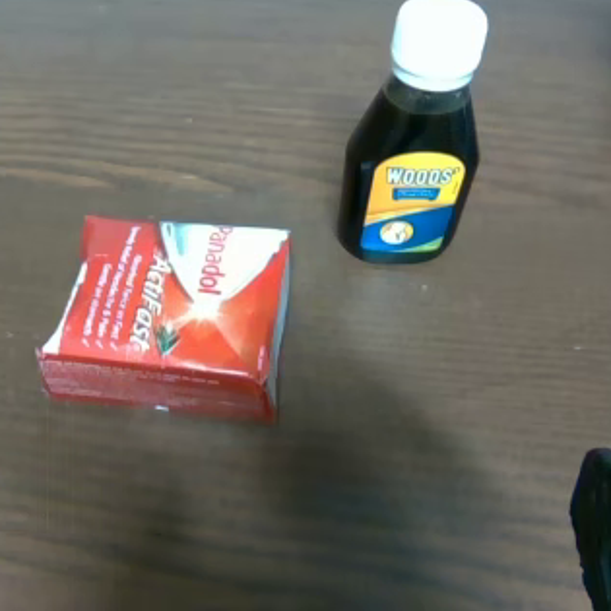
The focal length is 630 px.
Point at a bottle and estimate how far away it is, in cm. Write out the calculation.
Location: (412, 154)
Opposite edges: (364, 113), (478, 151)
Span in pixels = sqrt((478 - 364)^2 + (151 - 113)^2) = 120 px
True span: about 4.6 cm
Depth = focal length * true span / span in pixels = 630 * 4.6 / 120 = 24.1 cm
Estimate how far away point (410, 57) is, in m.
0.211
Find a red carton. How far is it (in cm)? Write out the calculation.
Location: (165, 340)
Opposite edges: (68, 303), (282, 326)
Span in pixels = sqrt((282 - 68)^2 + (326 - 303)^2) = 215 px
True span: about 7.7 cm
Depth = focal length * true span / span in pixels = 630 * 7.7 / 215 = 22.6 cm
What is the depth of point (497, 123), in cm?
35.0
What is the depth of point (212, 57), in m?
0.396
